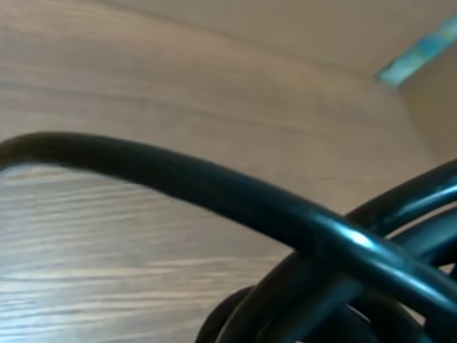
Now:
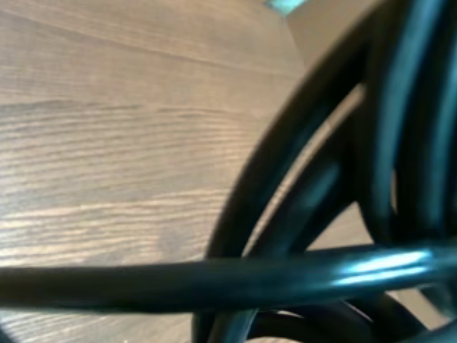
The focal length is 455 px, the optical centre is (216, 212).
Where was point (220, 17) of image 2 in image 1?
[332, 92]
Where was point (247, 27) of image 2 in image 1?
[357, 100]
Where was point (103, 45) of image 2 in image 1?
[229, 121]
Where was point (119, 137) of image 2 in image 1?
hidden
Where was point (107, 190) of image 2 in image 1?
[231, 246]
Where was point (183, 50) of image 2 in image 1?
[298, 124]
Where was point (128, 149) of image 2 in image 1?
hidden
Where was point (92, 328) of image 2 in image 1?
out of view
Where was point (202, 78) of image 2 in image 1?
[316, 148]
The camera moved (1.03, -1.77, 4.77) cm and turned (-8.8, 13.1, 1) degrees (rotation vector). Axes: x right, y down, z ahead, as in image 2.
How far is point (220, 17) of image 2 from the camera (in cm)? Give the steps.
In image 1: (332, 92)
Lens distortion: small
Corrected for the turn = (332, 92) rotated by (8.8, -13.1, -1) degrees = (226, 17)
Disparity in x = 226 - 220 = 6 px, too small to triangulate
Estimated depth ~ 77.3 cm
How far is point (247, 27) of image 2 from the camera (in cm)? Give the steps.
In image 1: (357, 100)
Lens distortion: small
Corrected for the turn = (357, 100) rotated by (8.8, -13.1, -1) degrees = (250, 27)
Disparity in x = 250 - 247 = 3 px, too small to triangulate
Estimated depth ~ 82.9 cm
